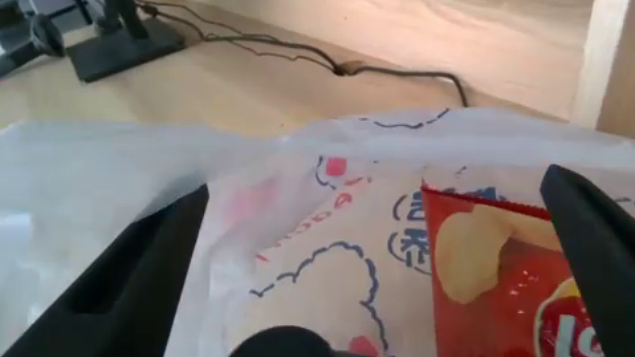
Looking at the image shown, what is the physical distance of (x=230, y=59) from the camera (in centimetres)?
67.2

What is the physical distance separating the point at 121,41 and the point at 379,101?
515mm

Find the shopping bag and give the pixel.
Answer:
[320, 202]

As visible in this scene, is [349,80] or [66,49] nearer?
[349,80]

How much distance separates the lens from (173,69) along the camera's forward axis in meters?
0.67

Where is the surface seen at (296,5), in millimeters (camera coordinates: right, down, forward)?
(-29, -256, 658)

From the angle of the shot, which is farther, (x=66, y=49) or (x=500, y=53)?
(x=66, y=49)

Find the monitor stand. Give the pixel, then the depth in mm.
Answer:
[129,44], 761 mm

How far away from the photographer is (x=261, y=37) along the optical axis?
72.4 cm

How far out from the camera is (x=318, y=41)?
2.124ft

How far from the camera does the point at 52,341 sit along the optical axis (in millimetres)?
71

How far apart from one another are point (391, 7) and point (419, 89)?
9.8 centimetres

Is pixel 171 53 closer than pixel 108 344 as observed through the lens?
No

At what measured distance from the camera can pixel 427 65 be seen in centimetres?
48.5

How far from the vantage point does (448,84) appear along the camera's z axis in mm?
468

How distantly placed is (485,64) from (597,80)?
0.637ft

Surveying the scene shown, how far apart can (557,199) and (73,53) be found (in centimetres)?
84.0

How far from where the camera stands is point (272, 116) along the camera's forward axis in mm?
503

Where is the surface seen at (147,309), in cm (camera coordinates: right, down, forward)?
(-3.3, 2.6, 8.6)
